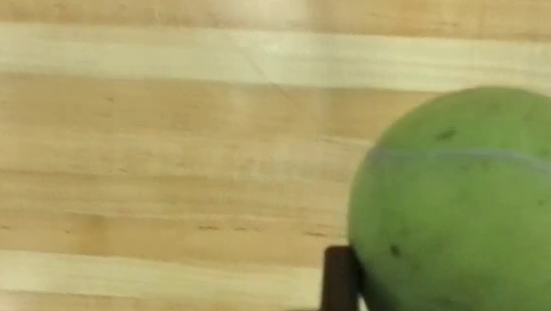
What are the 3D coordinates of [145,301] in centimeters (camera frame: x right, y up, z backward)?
(-7.5, -8.6, -43.0)

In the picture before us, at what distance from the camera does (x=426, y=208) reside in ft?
0.468

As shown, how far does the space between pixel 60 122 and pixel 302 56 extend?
0.134 metres

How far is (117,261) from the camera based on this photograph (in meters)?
0.423

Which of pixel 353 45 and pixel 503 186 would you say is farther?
pixel 353 45

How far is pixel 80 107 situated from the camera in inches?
15.47

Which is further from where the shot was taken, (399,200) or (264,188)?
(264,188)

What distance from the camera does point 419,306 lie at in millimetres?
145

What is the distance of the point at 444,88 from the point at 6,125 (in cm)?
23.0

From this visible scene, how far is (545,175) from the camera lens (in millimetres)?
137

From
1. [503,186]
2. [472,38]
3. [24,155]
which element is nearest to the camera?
[503,186]

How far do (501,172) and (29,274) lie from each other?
0.356 meters

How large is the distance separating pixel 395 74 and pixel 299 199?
0.280 ft

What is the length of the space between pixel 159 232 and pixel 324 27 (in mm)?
148

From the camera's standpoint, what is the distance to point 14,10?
1.261 feet

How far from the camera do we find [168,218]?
40.7cm

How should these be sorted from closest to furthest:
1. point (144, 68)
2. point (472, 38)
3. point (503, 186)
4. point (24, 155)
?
1. point (503, 186)
2. point (472, 38)
3. point (144, 68)
4. point (24, 155)

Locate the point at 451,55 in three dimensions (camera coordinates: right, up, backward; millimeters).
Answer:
(86, 49, -348)

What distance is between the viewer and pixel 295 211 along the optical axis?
15.44 inches

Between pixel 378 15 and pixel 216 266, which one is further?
pixel 216 266

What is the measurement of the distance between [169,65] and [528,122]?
25.7 cm

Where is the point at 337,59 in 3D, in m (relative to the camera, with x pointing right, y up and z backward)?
(0.031, 0.047, -0.359)

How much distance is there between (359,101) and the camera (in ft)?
1.194
